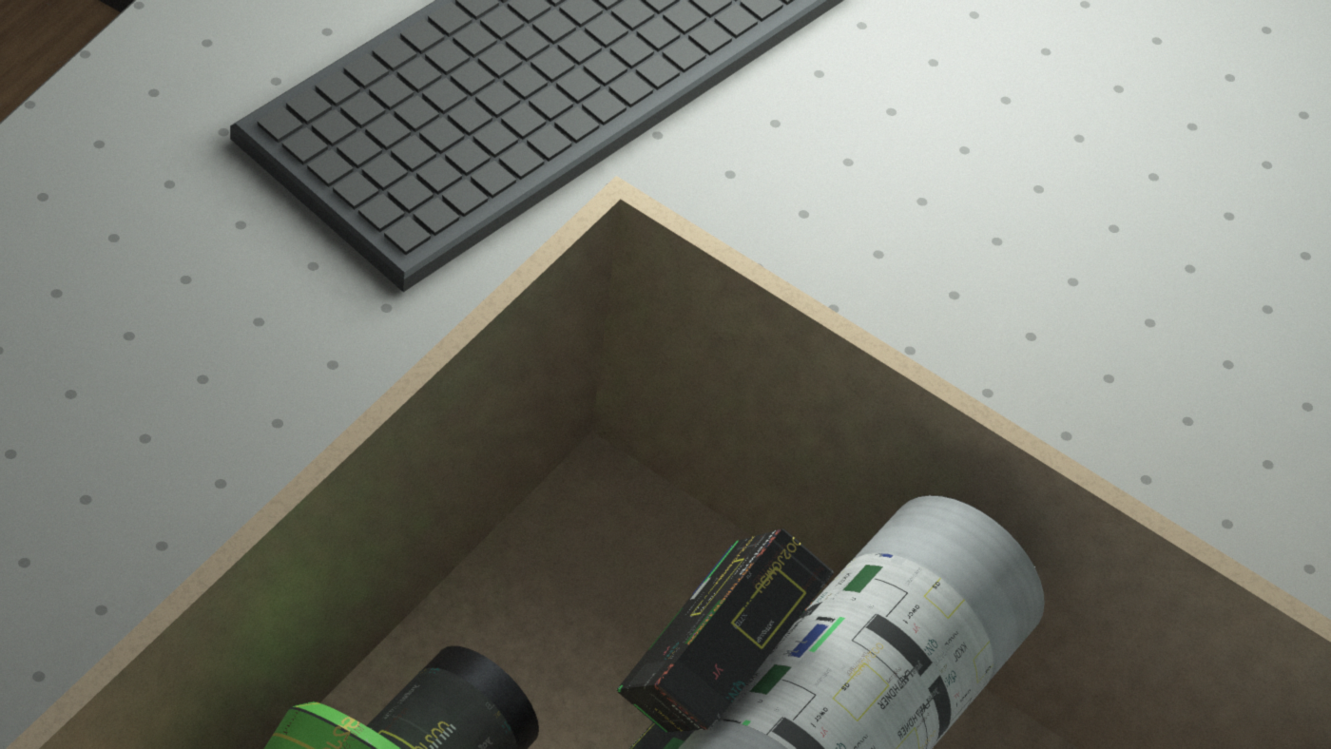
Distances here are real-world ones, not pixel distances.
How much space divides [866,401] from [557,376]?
0.153 metres

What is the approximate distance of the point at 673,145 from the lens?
1755mm

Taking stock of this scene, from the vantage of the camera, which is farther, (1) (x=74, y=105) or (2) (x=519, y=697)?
(1) (x=74, y=105)

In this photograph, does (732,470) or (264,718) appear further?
(732,470)

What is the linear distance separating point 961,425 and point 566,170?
1.125 ft

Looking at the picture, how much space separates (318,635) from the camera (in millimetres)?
1480

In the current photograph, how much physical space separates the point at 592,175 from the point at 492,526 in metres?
0.230

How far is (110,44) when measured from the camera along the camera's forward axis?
5.784 feet

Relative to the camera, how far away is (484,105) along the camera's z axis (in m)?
1.739

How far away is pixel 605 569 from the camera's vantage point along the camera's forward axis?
1.584 metres

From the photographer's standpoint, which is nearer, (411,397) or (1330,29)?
(411,397)

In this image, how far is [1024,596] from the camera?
1.430m

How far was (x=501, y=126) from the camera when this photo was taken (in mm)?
1729

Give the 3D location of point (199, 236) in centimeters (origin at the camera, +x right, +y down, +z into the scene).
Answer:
(-22.8, -6.8, 168.9)

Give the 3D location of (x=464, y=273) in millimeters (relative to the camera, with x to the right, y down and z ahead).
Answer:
(-98, -50, 1690)

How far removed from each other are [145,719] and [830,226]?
0.505 m

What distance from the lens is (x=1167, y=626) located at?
57.11 inches
